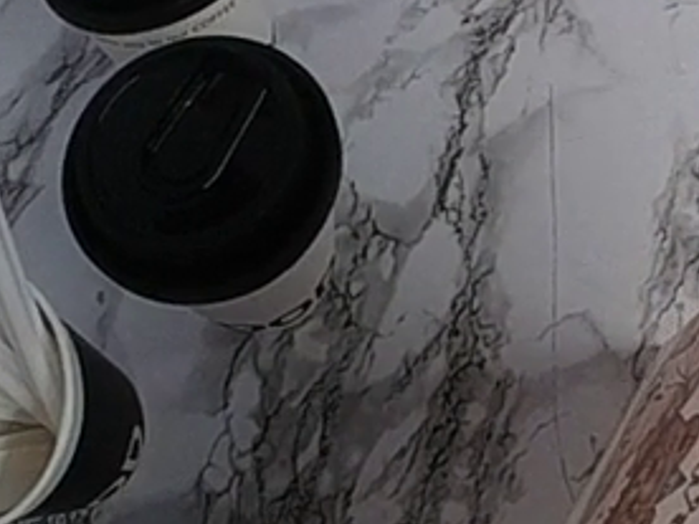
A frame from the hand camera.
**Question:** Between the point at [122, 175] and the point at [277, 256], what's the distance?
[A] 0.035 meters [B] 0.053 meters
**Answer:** [B]

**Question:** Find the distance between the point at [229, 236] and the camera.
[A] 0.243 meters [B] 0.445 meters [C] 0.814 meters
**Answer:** [A]

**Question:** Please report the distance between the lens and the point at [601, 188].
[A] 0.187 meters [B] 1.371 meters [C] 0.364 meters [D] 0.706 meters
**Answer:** [C]

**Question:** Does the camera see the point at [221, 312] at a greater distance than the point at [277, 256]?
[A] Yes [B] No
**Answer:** [A]

